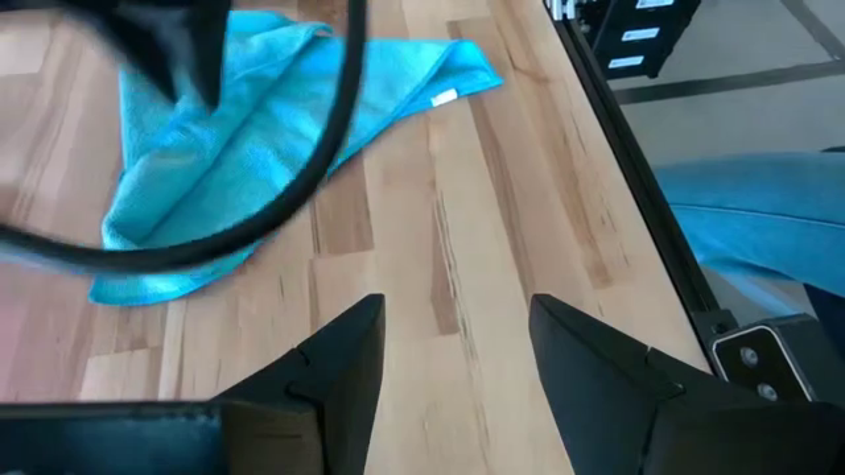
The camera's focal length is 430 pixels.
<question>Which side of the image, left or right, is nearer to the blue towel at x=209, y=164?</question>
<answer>Left.</answer>
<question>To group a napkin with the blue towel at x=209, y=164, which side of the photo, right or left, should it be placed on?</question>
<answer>Left.</answer>
